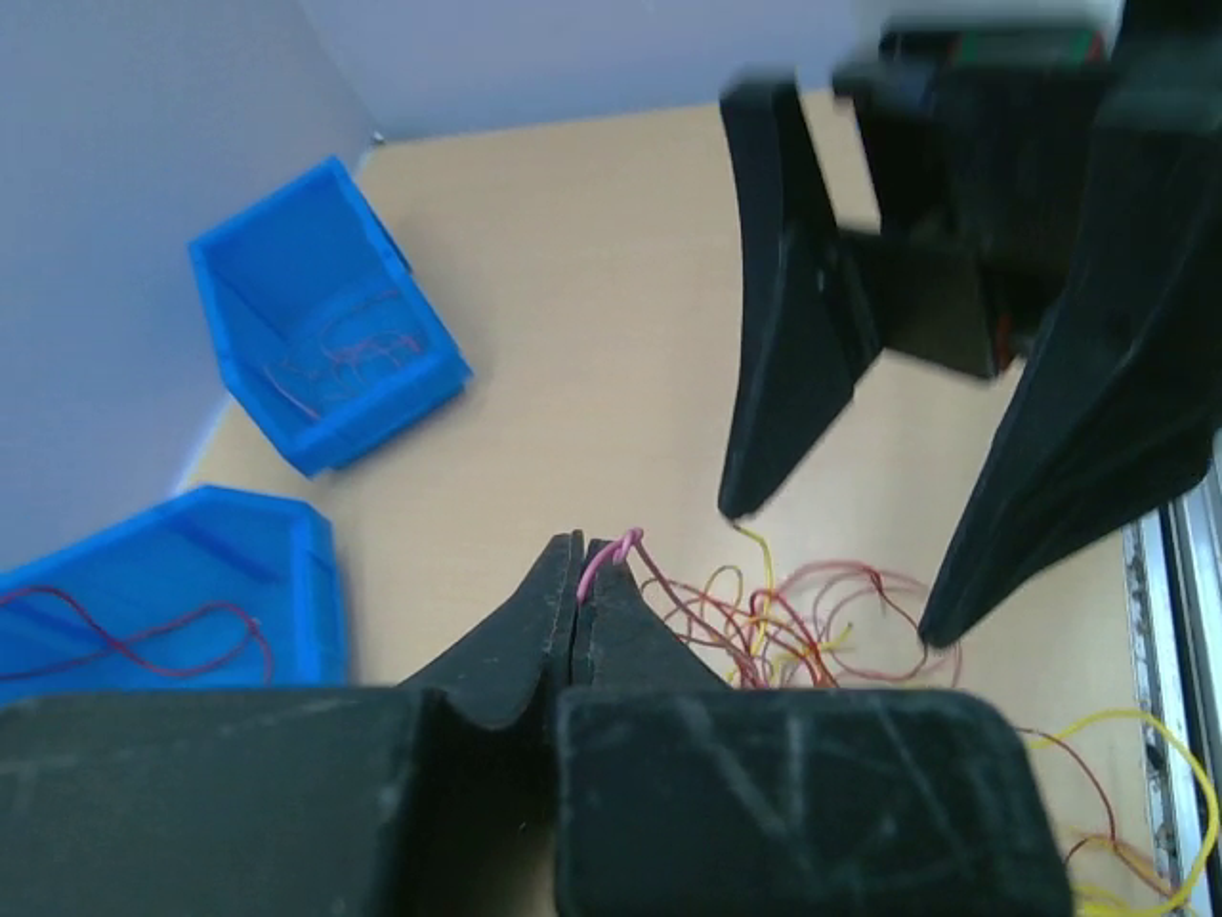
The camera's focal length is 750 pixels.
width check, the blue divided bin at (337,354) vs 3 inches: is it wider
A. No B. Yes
B
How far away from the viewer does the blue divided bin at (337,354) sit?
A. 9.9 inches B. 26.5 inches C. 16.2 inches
B
